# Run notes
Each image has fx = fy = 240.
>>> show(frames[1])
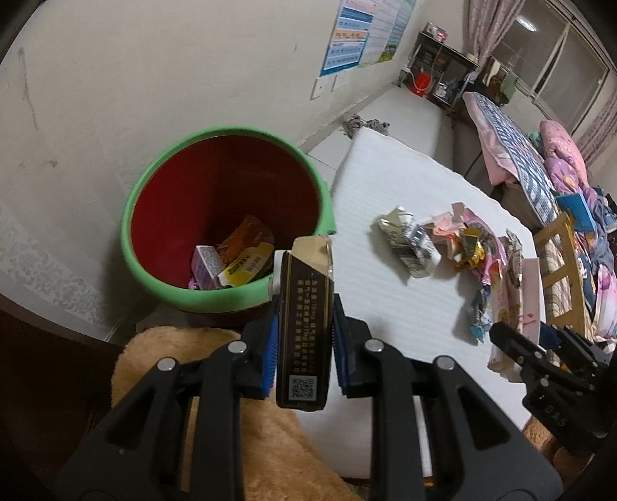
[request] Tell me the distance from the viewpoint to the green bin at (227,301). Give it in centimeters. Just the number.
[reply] 17.8
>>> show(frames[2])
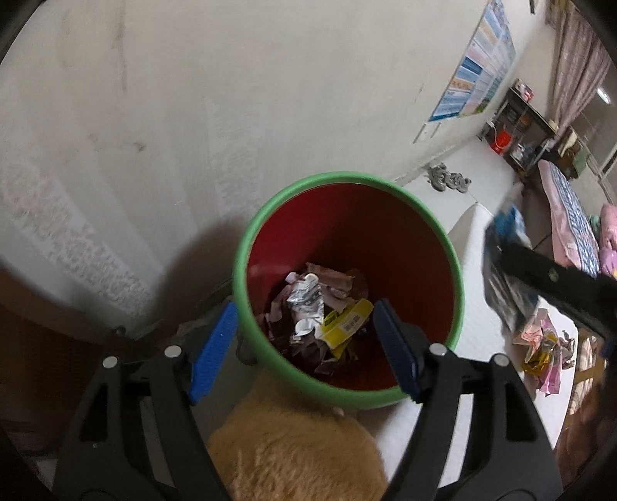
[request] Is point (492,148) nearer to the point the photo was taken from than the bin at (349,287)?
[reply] Nope.
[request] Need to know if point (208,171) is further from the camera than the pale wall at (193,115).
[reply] Yep.
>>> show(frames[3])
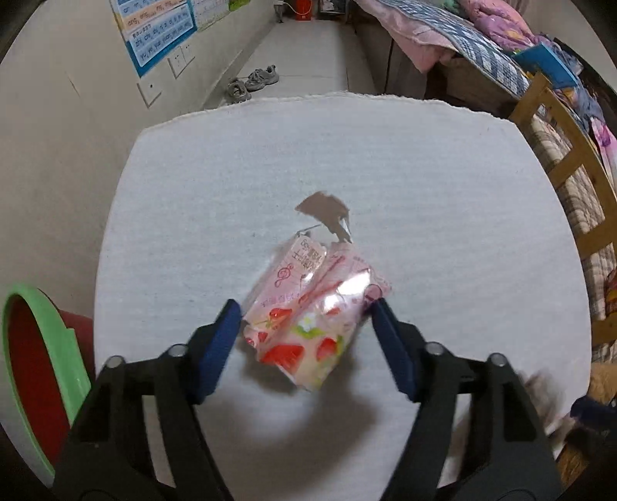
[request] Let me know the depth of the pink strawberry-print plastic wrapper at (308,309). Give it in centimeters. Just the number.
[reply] 10.6
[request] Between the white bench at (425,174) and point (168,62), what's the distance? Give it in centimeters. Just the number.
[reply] 79.4
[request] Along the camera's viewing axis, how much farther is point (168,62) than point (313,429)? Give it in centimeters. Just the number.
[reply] 37.3
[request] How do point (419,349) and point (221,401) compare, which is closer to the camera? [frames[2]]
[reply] point (419,349)
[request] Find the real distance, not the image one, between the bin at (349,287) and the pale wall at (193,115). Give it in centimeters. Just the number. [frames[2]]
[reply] 32.9
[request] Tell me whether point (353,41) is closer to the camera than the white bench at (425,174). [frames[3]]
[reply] Nope.
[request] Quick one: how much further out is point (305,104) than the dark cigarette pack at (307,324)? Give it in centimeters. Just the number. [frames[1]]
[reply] 64.2
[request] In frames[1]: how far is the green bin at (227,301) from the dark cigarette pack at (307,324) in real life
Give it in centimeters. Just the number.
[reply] 10.0
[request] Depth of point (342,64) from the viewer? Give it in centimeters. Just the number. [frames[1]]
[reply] 75.1
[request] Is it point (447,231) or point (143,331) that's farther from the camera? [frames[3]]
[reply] point (447,231)
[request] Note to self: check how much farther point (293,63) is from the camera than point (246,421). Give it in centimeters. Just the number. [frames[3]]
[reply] 94.2
